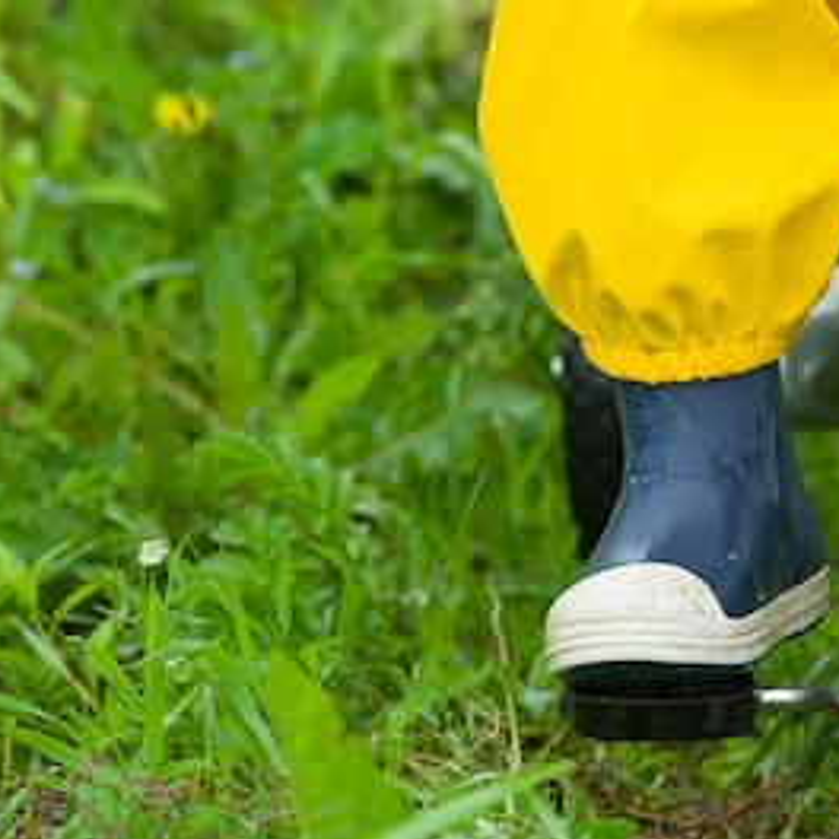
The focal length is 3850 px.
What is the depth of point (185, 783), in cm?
129.6
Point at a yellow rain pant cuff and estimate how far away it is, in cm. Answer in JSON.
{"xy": [688, 357], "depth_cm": 134.0}
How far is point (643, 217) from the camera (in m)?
1.30
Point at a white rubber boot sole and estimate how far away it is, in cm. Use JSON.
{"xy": [668, 621], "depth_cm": 128.2}
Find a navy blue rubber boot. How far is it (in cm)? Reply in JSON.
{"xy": [694, 545], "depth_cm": 131.4}
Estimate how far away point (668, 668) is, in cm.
128.3
